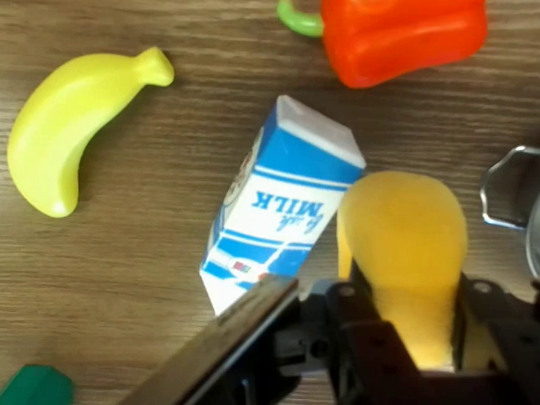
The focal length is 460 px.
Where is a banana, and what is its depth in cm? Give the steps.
Location: (85, 92)
Endpoints: (21, 193), (126, 56)
Size in the image = √((126 − 21)² + (193 − 56)²) = 173 px
Real size ≈ 7.8 cm
Distance = focal length × real size ÷ size in the image = 460 × 7.8 ÷ 173 = 20.7 cm
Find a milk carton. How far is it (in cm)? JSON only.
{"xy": [302, 166], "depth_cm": 17.9}
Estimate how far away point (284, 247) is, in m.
0.20
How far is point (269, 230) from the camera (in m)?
0.19
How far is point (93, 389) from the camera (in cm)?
29.3
